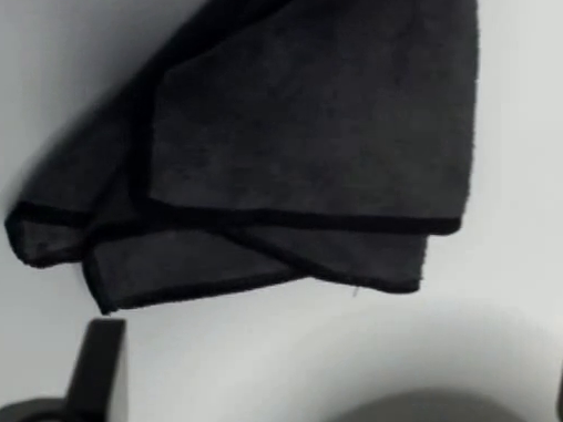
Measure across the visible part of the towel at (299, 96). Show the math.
True size ≈ 11.7 cm
Edge pixels: (206, 2), (437, 235)
Size in the image = √((437 - 206)² + (235 - 2)²) = 328 px
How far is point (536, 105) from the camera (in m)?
0.302
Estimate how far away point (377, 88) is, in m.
0.259
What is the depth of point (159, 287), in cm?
32.0
